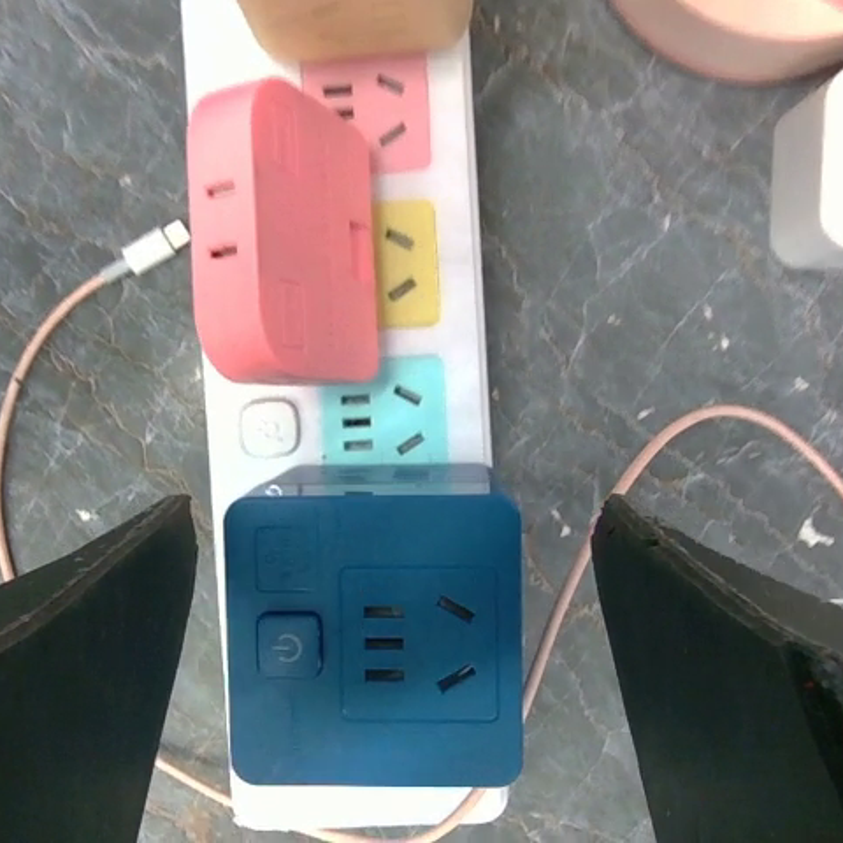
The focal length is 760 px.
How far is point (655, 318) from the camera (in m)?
0.232
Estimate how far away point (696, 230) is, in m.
0.230
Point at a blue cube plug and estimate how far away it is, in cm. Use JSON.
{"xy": [373, 638], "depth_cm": 14.9}
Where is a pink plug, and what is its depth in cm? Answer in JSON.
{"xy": [281, 234], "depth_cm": 15.8}
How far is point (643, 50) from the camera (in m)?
0.229
